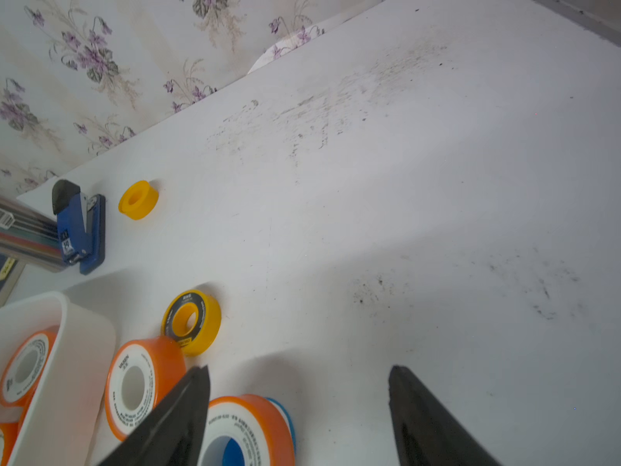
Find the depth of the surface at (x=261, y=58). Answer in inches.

about 19.6 in

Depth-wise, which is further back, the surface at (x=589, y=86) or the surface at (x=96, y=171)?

the surface at (x=96, y=171)

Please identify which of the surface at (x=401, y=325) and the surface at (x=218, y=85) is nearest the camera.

the surface at (x=401, y=325)

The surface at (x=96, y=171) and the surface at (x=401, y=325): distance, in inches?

about 23.7 in

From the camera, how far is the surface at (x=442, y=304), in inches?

about 7.8 in

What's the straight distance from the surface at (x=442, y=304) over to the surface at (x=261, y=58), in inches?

about 20.0 in

